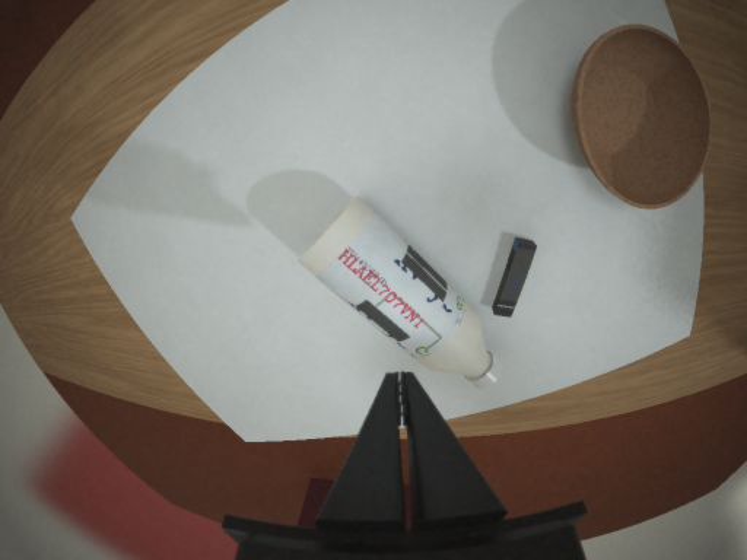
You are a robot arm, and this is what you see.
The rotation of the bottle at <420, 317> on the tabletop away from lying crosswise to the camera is 44 deg.
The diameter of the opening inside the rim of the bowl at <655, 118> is 11 cm.
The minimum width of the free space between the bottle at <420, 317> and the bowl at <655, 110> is 12 cm.
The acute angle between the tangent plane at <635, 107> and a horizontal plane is 0 deg.
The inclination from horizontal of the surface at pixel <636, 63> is 44 deg.
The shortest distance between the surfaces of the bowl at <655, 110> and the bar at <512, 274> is 7 cm.
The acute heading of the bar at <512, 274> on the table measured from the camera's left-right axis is 84 deg.
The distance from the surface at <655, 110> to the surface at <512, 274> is 18 cm.
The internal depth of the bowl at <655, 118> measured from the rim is 4 cm.
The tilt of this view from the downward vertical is 31 deg.
